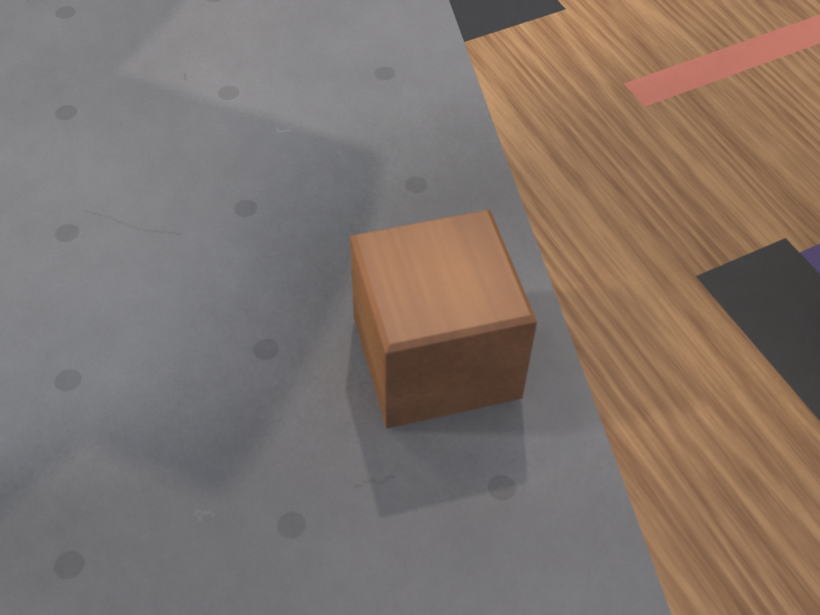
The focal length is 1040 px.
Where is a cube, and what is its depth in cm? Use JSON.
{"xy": [441, 317], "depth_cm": 22.9}
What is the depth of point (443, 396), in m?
0.245
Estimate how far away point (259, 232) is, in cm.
28.9
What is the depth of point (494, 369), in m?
0.242
